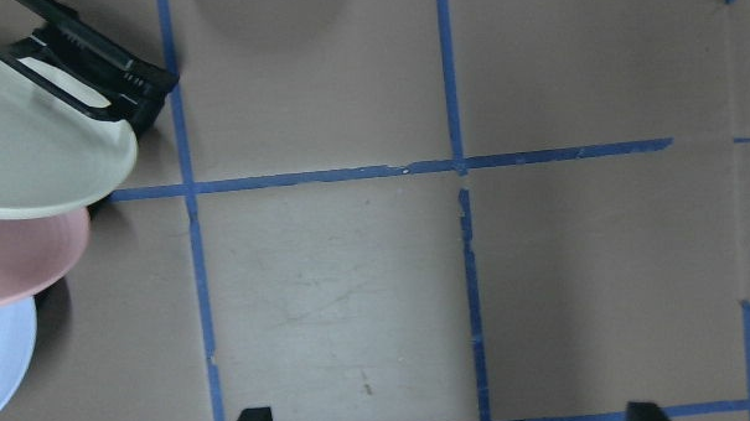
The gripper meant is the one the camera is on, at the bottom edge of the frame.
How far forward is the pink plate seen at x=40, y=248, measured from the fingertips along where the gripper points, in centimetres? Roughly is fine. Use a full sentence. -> Ignoring sideways offset, the pink plate seen at x=40, y=248 is ahead of the fingertips along the tool axis by 28 centimetres.
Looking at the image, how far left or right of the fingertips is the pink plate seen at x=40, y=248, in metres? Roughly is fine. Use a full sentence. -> The left/right displacement of the pink plate seen at x=40, y=248 relative to the tool tip is 0.29 metres to the left.
